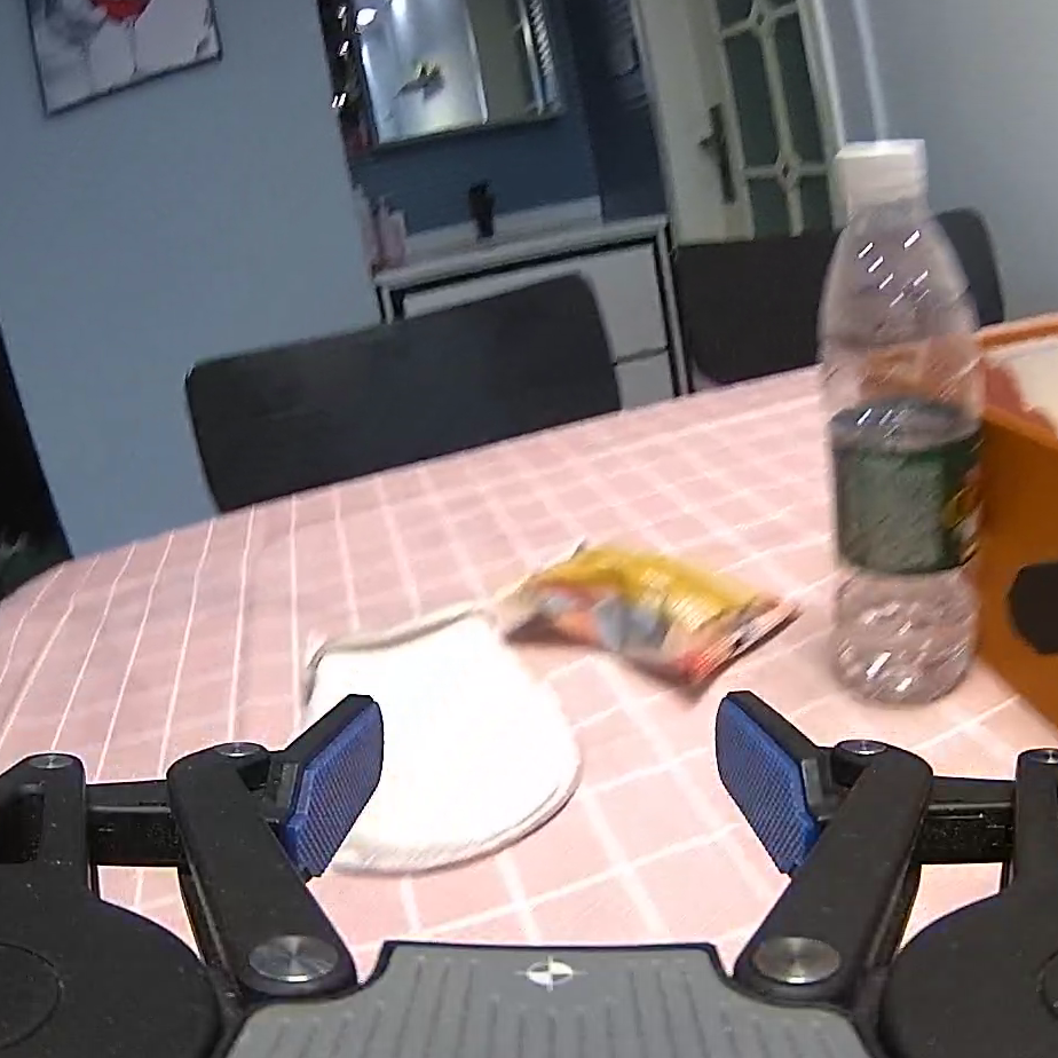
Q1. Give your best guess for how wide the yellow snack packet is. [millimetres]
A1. 54 millimetres

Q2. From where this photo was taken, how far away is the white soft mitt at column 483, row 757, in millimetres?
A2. 359 millimetres

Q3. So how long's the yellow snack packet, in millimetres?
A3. 119 millimetres

